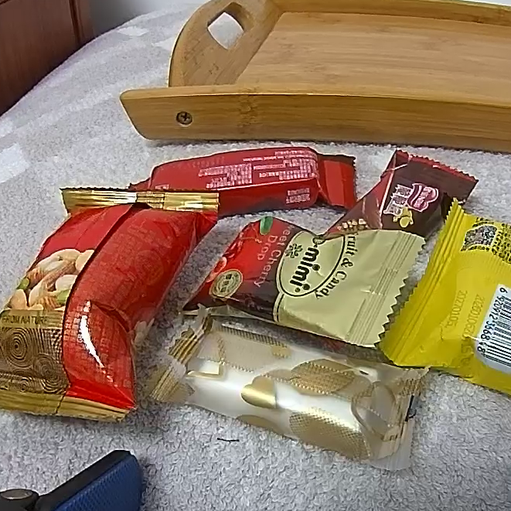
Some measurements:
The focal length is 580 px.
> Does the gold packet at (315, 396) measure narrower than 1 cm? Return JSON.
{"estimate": false}
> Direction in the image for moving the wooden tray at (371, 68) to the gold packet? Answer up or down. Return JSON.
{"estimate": "down"}
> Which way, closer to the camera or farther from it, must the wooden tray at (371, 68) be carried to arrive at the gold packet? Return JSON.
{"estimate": "closer"}
